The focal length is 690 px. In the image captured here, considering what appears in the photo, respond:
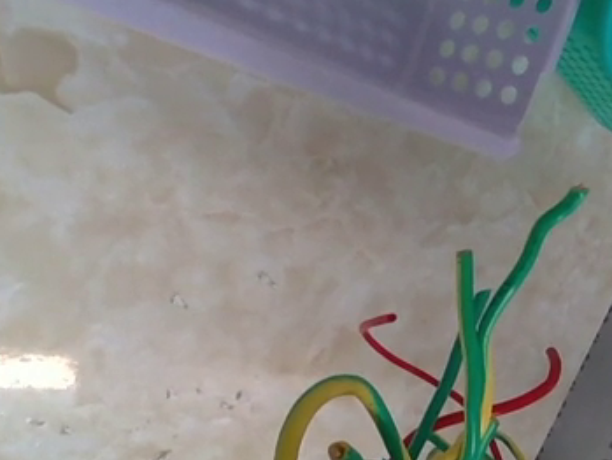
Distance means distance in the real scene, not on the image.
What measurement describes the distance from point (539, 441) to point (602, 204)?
0.256 meters

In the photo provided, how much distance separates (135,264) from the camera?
323mm

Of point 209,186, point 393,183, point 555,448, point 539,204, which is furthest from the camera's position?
point 555,448

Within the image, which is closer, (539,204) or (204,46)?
(204,46)

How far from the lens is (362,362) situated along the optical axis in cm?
45.0

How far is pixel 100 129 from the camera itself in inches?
11.53

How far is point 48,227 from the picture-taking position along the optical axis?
0.958 feet

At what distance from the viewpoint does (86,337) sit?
319 millimetres

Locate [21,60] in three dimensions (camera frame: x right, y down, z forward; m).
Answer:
(-0.104, -0.061, 0.266)

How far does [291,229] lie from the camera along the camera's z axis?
0.374 meters

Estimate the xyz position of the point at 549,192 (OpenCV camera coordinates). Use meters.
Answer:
(0.186, -0.028, 0.523)

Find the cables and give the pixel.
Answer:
(470, 387)

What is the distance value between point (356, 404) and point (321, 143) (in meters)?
0.187

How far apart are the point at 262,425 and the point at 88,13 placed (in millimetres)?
248

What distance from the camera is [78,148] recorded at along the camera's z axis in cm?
28.9

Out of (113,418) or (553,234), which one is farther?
(553,234)

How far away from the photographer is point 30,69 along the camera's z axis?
10.60 inches

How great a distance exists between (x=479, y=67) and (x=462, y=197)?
0.397ft
